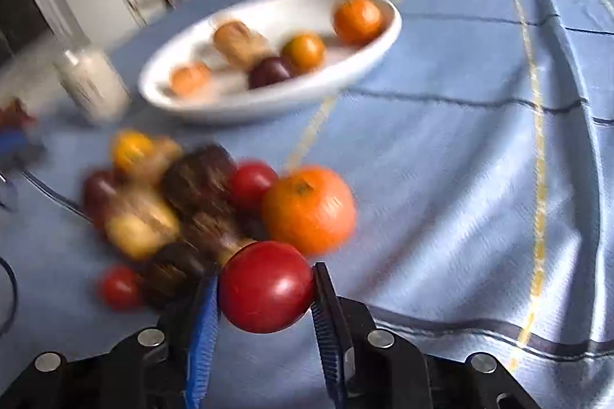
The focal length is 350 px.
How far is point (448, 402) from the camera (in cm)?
6.2
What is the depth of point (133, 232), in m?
0.18
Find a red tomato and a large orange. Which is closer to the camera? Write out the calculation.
Red tomato: at (265, 286), depth ≈ 10.9 cm
Large orange: at (308, 207), depth ≈ 15.6 cm
Comparison: 10.9 < 15.6
Answer: red tomato
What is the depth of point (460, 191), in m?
0.17
